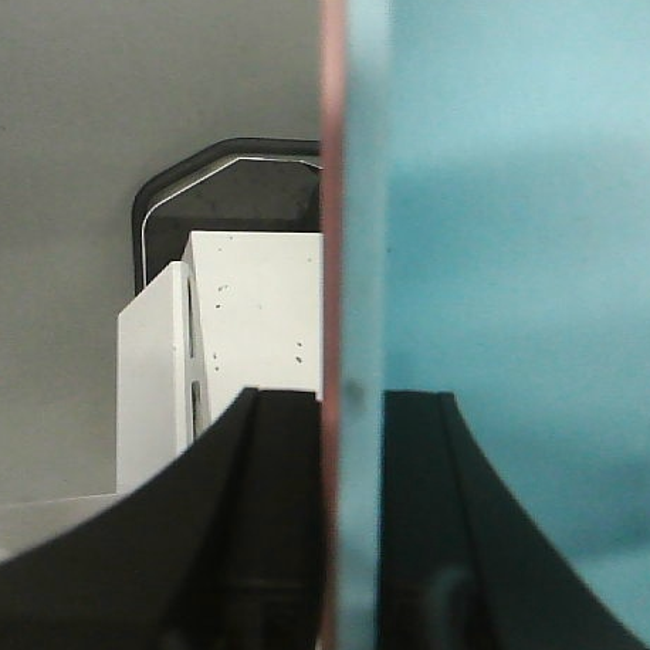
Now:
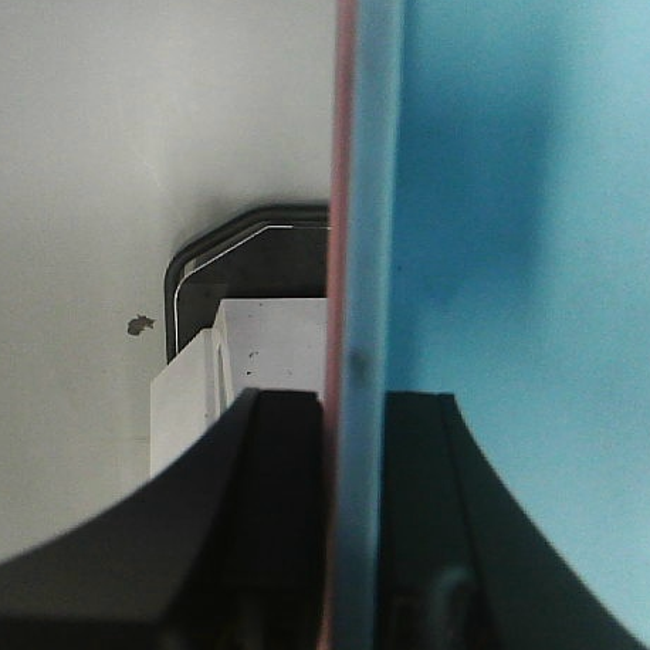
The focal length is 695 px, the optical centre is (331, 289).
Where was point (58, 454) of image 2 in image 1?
[10, 389]
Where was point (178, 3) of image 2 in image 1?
out of view
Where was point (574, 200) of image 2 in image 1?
[499, 62]
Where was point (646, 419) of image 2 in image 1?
[562, 283]
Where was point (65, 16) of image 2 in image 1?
out of view
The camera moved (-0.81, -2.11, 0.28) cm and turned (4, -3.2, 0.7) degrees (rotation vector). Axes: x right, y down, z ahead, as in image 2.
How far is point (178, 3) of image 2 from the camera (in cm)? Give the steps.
Match in image 1: out of view, so can't triangulate
Estimated depth: about 94.1 cm
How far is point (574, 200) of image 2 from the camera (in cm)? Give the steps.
Match in image 1: (499, 62)
Lens distortion: small
Corrected for the turn = (499, 62) rotated by (-4, 3.2, -0.7) degrees = (534, 109)
Shift in y = 109 - 200 = -91 px
Pixels from centre = 109 - 289 = -180 px
Depth = (focal length * move down - pixels from centre * move ahead) / shift = (695 * (-2.11) - (-180) * 0.28) / (-91) = (-1466.45 - (-50.4)) / (-91) = -1416.05 / (-91) = 15.6 cm
